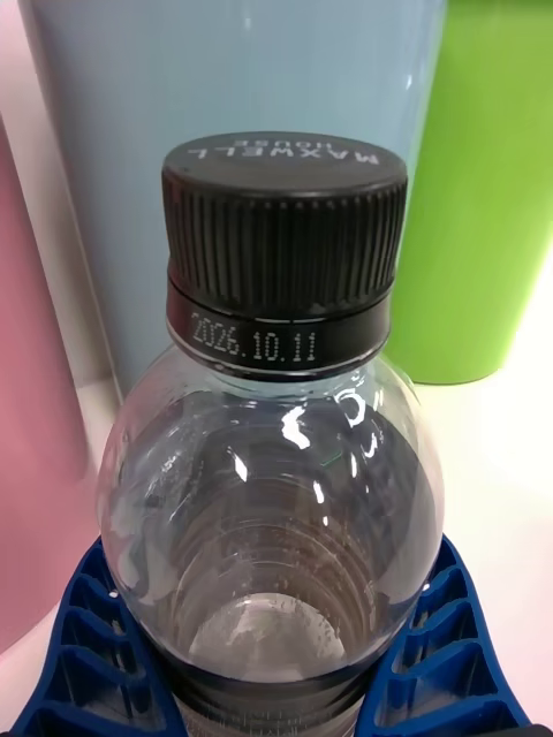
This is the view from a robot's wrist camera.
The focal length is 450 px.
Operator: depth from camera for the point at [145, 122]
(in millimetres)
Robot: Maybe 137 millimetres.
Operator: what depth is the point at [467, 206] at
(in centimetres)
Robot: Roughly 25.8 centimetres.
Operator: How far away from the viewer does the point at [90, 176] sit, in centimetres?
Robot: Maybe 16.1 centimetres.
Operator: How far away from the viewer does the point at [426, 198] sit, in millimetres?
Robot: 259 millimetres from the camera.
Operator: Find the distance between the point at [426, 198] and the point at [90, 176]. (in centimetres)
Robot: Estimated: 18.5 centimetres.
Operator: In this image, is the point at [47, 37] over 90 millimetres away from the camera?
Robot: Yes
